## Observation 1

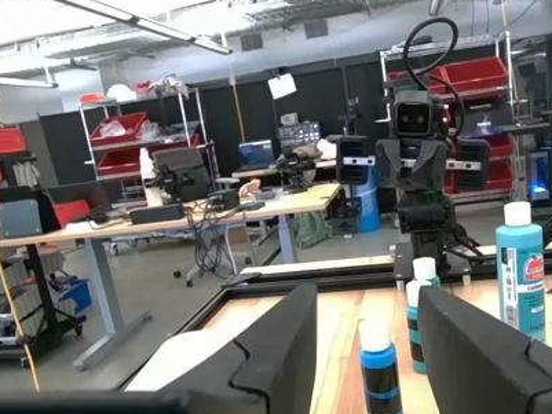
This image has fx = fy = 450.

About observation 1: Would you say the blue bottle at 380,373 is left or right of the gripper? right
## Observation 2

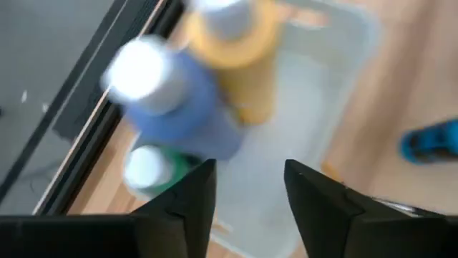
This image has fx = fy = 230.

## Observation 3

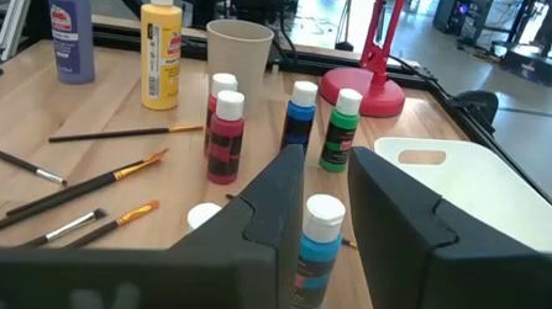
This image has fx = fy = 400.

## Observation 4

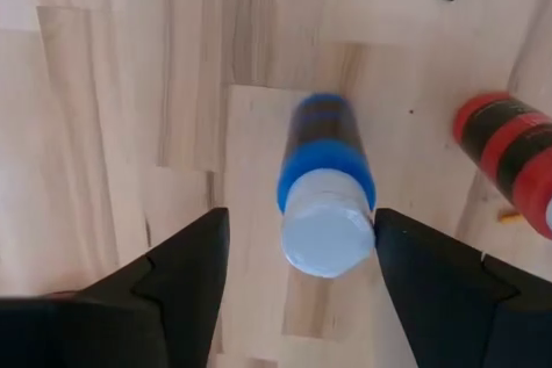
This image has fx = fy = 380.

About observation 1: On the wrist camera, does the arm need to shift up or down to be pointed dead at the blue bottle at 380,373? down
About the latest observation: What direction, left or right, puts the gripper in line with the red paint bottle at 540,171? right
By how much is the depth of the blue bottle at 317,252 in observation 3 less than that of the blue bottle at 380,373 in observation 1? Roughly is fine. 13 centimeters
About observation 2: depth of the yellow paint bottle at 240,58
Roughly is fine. 11 centimeters
